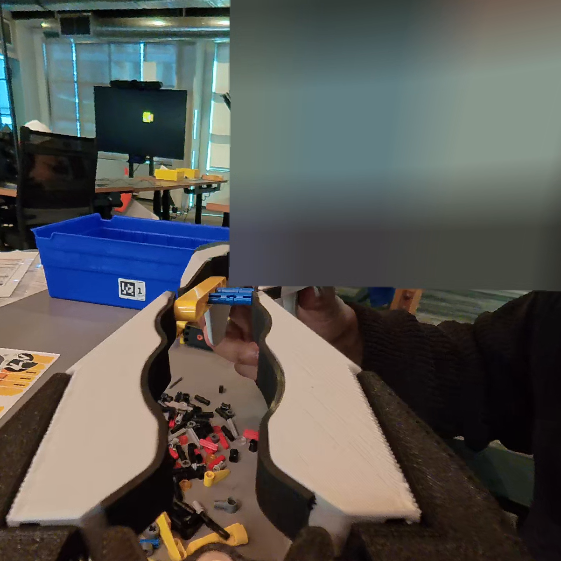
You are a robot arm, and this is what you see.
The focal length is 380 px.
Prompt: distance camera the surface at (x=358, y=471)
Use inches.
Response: approximately 2.7 inches

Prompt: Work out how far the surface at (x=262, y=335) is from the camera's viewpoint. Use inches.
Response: approximately 4.7 inches

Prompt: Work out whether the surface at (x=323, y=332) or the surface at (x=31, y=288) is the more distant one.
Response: the surface at (x=31, y=288)

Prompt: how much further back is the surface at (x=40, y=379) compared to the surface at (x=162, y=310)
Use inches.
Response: approximately 8.3 inches

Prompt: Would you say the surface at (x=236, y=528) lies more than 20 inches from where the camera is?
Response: no

